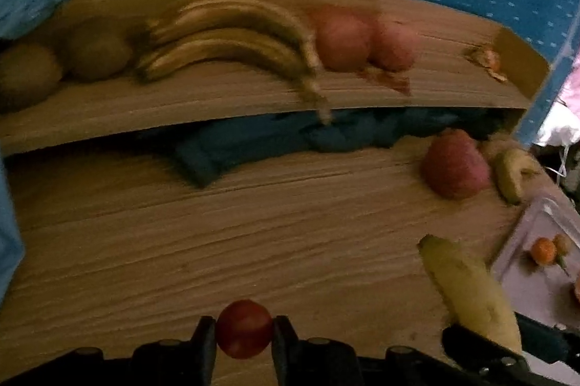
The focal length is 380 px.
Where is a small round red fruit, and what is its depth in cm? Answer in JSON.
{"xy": [243, 328], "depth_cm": 15.1}
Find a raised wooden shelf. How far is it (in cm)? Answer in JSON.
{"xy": [189, 105], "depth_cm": 27.6}
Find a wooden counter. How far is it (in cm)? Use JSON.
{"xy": [158, 248], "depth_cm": 27.7}
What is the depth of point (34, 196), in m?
0.29
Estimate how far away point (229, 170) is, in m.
0.33
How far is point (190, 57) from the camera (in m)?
0.29
